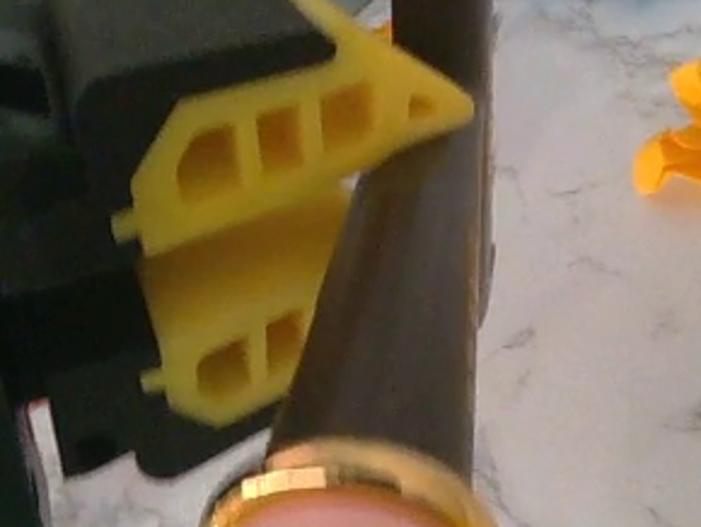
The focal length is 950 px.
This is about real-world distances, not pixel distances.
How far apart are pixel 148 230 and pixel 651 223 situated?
0.848 ft

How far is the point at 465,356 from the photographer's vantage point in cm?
10.9

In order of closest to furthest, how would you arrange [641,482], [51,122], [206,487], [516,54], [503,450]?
[51,122]
[641,482]
[503,450]
[206,487]
[516,54]

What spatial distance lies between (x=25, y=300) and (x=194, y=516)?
0.961 ft

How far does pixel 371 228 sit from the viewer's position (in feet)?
0.42

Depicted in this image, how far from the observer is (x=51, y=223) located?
4.66 inches

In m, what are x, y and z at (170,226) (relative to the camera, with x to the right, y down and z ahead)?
(-0.023, -0.005, 0.128)

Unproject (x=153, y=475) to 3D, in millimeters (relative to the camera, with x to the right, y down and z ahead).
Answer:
(-29, 32, 143)

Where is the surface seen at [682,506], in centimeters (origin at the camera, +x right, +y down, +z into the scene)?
(9.7, 7.1, 26.6)

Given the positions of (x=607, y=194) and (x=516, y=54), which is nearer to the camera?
(x=607, y=194)

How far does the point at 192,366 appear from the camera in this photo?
5.43 inches

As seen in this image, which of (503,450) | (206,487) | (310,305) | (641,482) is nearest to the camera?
(310,305)

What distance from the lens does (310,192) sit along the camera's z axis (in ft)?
0.46

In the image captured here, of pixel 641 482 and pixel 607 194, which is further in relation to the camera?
pixel 607 194

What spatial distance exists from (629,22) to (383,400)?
0.38 m

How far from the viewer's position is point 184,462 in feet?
0.48

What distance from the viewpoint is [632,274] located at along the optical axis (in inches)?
13.19

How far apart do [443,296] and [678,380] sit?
206 millimetres

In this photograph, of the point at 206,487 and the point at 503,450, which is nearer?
the point at 503,450

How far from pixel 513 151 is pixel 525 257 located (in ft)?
0.23

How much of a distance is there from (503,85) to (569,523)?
0.801ft

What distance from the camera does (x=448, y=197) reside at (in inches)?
5.37

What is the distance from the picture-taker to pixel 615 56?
0.42 meters
